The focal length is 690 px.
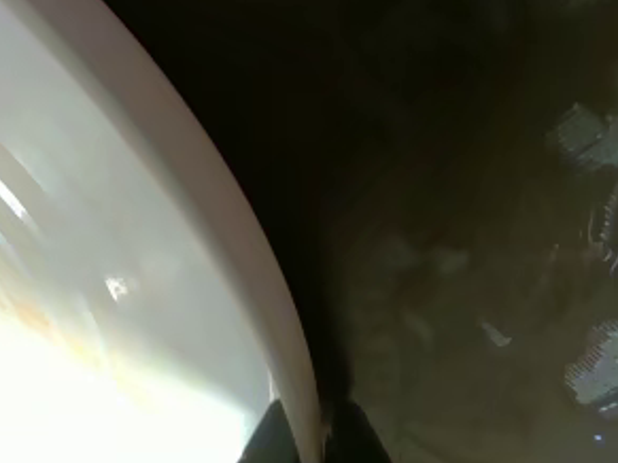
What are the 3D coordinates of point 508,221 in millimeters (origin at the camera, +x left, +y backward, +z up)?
(-22, -76, 1)

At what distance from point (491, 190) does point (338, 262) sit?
0.022 metres

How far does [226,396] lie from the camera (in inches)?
4.02

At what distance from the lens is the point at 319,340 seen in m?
0.095

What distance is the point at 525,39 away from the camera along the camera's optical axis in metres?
0.063

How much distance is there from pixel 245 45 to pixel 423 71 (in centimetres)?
1.9

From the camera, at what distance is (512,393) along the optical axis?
0.298ft

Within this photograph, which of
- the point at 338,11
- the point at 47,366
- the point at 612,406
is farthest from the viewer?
the point at 47,366

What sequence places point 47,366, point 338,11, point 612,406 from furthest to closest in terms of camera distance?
point 47,366 > point 612,406 > point 338,11

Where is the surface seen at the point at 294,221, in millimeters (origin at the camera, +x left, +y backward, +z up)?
(2, -84, 1)

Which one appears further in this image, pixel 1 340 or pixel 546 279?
pixel 1 340

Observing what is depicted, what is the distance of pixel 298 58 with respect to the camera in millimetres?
71

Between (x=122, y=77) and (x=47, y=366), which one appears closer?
(x=122, y=77)

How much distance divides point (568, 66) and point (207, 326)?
0.057m

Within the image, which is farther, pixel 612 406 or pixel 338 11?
pixel 612 406

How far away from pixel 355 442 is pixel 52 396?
2.34 inches

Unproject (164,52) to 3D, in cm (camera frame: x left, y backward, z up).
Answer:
(1.6, -7.5, 2.0)

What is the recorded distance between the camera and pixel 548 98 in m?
0.066

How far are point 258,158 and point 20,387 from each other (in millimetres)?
65

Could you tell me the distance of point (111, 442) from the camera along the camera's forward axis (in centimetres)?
11.8

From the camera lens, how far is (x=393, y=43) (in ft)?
0.221

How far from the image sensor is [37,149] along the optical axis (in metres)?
0.086

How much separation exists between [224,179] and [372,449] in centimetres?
3.5
